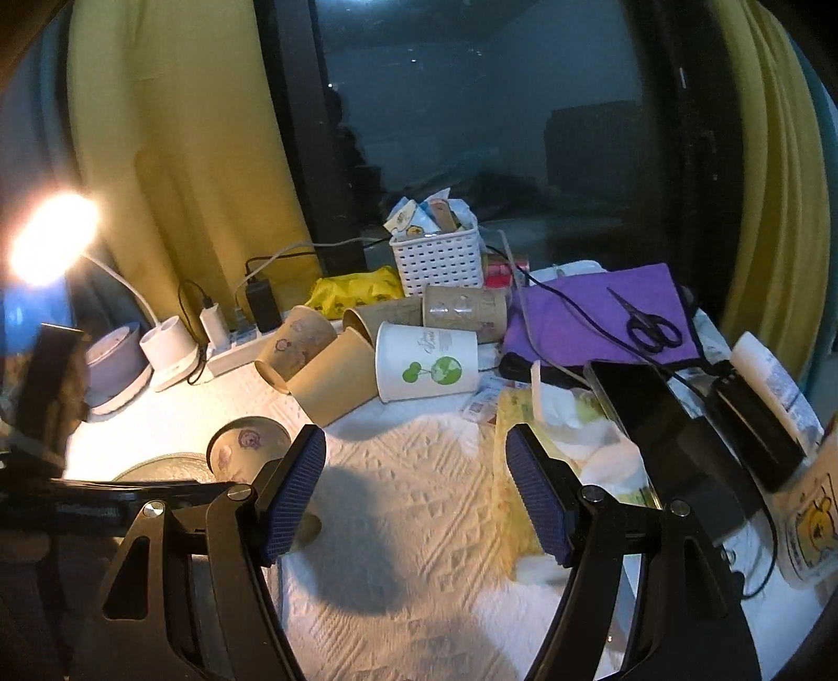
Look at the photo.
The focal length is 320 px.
Assuming identical actual sizes, which would cover more pixels: the cup or the lamp?
[A] the cup
[B] the lamp
[A]
Rotate the picture 270 degrees clockwise. Does the lamp end up above or below the cup?
[A] below
[B] above
[A]
Setting something down next to the lamp but not between the lamp and the cup, which side of the lamp should it go, right or left?
[A] right
[B] left
[B]
